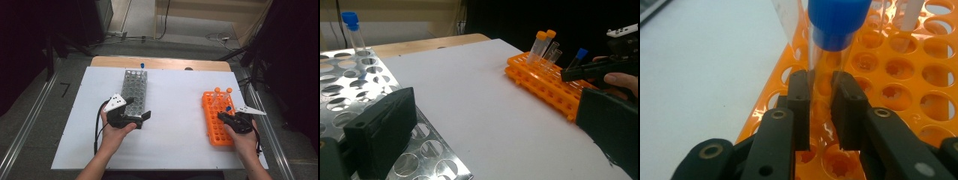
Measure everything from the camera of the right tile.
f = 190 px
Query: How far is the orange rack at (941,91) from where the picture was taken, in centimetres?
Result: about 10.4 centimetres
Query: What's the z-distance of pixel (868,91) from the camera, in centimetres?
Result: about 11.6 centimetres
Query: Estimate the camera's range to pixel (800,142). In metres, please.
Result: about 0.077 metres
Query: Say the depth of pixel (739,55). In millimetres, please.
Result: about 221 millimetres
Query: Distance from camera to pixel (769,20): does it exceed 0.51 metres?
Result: no
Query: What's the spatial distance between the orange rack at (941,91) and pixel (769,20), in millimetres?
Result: about 209 millimetres
